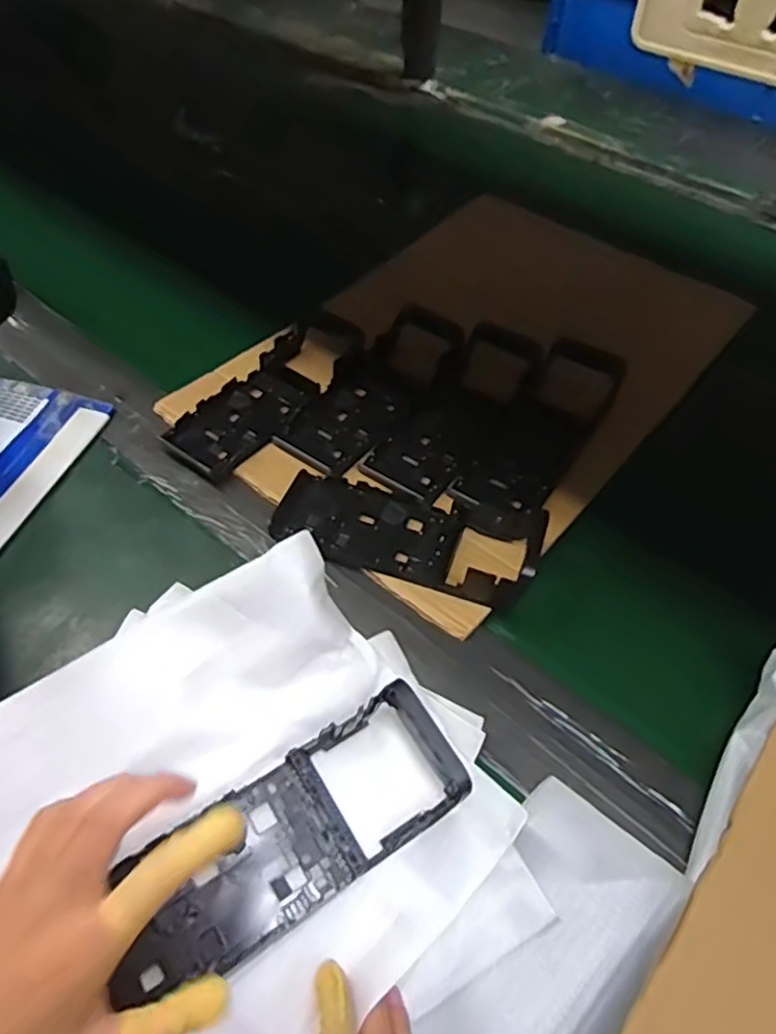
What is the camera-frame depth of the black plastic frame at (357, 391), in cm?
66.0
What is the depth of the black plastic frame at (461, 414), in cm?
65.2
